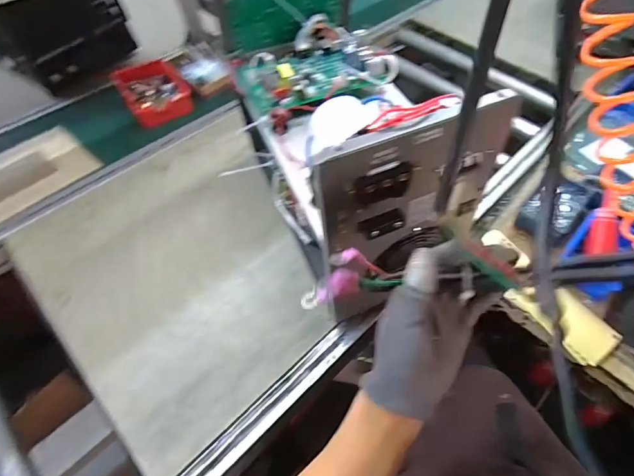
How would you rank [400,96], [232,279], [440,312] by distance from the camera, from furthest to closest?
[232,279] → [400,96] → [440,312]

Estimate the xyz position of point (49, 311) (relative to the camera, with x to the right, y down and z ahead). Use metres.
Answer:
(-0.459, 0.128, 0.726)

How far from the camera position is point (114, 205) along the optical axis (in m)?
0.871

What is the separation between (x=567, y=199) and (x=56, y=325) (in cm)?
96.5

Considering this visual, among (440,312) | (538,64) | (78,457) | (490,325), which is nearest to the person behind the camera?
(440,312)

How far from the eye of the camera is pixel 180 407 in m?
0.590

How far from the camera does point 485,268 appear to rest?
279 mm

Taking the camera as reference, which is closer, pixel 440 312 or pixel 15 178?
pixel 440 312

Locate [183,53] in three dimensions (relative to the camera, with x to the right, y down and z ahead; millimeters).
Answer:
(-366, -521, 1123)

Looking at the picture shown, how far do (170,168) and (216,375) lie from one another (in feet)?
1.680

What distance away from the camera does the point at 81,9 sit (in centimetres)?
104.0

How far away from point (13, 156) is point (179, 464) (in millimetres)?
782

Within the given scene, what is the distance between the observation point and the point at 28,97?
1.136m

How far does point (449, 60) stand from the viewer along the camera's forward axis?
3.857 ft

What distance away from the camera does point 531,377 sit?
88.9 cm

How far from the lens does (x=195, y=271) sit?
745mm

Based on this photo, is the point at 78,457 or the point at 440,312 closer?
the point at 440,312

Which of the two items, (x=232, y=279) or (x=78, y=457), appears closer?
(x=232, y=279)

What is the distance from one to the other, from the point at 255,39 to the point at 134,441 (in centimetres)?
64.8

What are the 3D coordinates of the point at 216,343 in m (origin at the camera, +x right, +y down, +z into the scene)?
(-0.160, 0.173, 0.653)

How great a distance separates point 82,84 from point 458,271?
1195mm

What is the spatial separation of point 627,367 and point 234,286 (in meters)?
0.666

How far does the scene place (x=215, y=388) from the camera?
611mm
